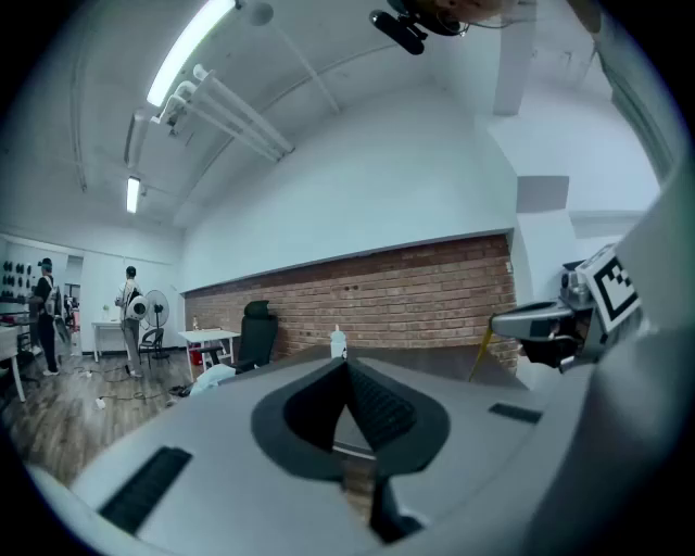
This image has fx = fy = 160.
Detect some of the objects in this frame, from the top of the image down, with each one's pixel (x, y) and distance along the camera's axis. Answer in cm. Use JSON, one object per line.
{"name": "black chair", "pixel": [258, 328], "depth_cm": 138.4}
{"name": "white plastic bottle", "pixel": [338, 346], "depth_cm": 84.3}

